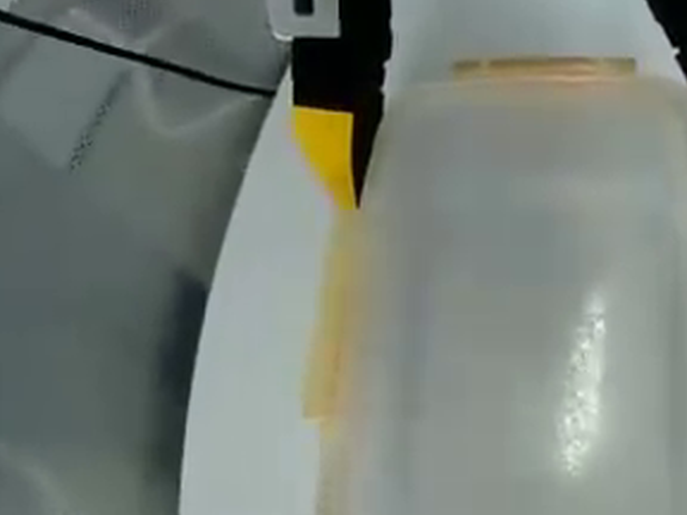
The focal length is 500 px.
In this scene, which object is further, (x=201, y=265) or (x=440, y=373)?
(x=201, y=265)

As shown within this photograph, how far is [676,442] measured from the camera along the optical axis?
0.384ft

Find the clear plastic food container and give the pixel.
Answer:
(547,385)

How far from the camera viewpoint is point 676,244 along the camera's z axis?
14.2cm

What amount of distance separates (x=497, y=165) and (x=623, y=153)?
47mm

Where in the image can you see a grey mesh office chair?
[10,346]

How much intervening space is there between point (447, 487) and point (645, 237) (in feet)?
0.350

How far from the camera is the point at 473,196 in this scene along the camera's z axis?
0.174 metres

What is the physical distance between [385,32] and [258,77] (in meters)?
0.224

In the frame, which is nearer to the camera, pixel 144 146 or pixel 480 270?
pixel 480 270

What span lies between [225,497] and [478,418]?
130 millimetres

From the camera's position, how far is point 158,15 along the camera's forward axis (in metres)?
0.286

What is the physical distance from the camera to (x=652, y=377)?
0.426 feet

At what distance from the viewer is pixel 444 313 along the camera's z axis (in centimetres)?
16.6

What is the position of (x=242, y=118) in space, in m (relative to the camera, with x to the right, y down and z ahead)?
(-0.074, -0.094, 0.336)

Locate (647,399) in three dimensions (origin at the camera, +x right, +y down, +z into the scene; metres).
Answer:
(0.090, 0.043, 0.128)

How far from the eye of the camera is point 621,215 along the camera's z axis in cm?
15.4

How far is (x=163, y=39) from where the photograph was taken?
0.959 ft

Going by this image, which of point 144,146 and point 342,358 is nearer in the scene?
point 342,358
